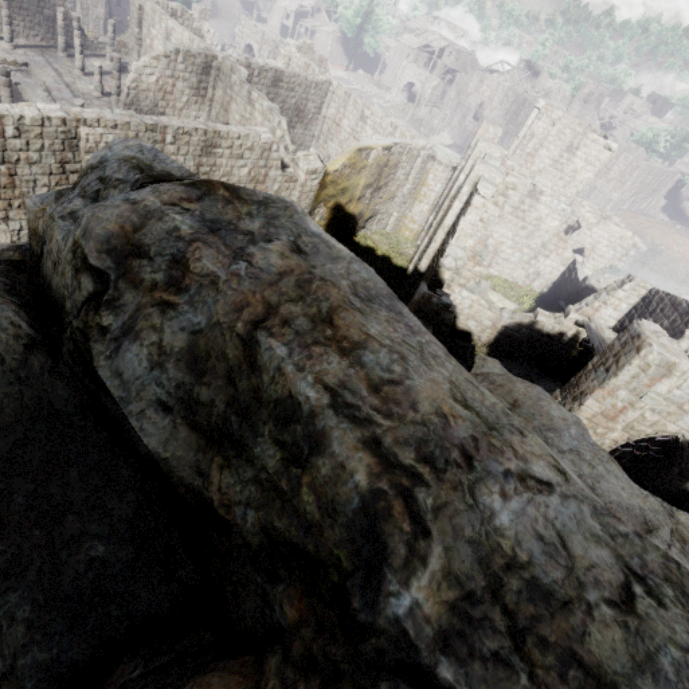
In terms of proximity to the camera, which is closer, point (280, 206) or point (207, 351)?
point (207, 351)

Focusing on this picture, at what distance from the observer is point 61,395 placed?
2092 millimetres

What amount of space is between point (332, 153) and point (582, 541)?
115 feet

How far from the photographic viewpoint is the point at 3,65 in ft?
95.7

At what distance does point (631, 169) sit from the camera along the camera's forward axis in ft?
165

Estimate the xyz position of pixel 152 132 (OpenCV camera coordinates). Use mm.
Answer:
(-7100, -7866, 15563)

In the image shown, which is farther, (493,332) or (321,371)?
(493,332)

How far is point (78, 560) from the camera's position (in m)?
1.90

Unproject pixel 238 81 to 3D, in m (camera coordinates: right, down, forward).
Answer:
(-5.98, -14.86, 23.66)

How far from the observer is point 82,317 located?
6.29ft

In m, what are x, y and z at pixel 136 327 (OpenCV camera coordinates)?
(-0.85, -0.07, 1.75)

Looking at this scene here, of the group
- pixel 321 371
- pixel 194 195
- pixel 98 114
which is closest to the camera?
pixel 321 371

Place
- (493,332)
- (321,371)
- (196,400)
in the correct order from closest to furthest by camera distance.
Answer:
(321,371), (196,400), (493,332)

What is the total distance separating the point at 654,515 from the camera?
15.3 ft

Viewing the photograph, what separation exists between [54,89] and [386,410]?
37811mm

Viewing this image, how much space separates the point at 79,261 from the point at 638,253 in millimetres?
63953

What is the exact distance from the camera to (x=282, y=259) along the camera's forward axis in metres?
1.81

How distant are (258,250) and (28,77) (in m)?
39.9

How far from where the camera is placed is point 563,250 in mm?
28603

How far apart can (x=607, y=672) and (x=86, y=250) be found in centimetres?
242

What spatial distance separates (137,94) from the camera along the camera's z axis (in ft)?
76.1

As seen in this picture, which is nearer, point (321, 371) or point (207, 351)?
point (321, 371)

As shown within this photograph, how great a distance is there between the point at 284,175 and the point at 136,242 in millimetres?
20725
